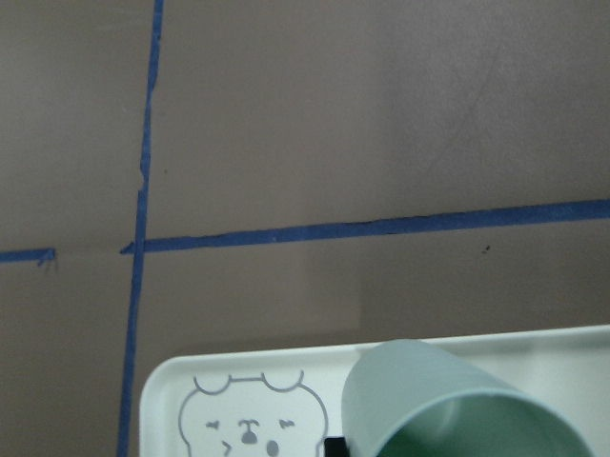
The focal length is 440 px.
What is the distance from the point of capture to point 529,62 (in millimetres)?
253

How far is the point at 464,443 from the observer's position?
7.72 inches

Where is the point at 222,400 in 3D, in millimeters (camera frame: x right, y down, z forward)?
(-53, 111, 281)

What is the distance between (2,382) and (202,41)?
0.32 m

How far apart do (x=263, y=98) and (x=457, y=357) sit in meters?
0.21

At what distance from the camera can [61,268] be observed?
1.174 ft

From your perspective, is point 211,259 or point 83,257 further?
point 83,257

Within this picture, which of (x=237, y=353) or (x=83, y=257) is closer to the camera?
(x=237, y=353)

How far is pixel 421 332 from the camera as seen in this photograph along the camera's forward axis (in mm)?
246

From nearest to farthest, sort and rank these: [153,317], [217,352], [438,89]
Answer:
[438,89], [217,352], [153,317]

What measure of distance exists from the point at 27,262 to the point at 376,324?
11.94 inches

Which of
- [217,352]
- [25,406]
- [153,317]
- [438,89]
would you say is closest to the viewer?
[438,89]

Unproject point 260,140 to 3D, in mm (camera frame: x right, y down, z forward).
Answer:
(-32, -61, 310)

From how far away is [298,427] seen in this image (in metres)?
0.26

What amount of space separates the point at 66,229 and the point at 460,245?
30.8 centimetres

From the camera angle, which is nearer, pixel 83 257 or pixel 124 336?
pixel 124 336

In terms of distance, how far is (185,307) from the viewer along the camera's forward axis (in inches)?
12.08

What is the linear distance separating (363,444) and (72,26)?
43.9cm

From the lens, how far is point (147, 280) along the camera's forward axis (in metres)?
0.32

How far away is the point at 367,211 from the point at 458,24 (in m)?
0.13

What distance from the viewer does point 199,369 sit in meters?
0.29

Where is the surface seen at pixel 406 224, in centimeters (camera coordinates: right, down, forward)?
(5.9, -0.2, 26.1)

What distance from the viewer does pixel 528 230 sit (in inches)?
9.30
